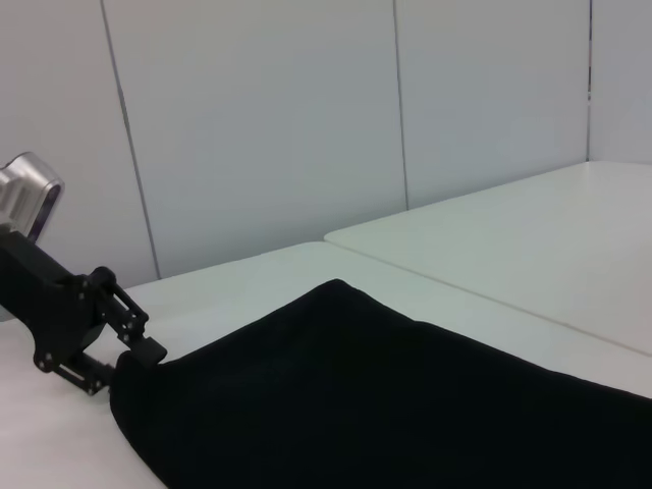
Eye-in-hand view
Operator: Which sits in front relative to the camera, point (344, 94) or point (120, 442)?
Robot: point (120, 442)
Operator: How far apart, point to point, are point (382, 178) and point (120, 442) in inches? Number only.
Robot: 24.4
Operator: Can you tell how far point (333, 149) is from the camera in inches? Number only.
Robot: 35.4
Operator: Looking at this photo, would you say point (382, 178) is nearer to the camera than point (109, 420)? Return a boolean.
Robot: false
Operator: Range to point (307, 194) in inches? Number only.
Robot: 35.3
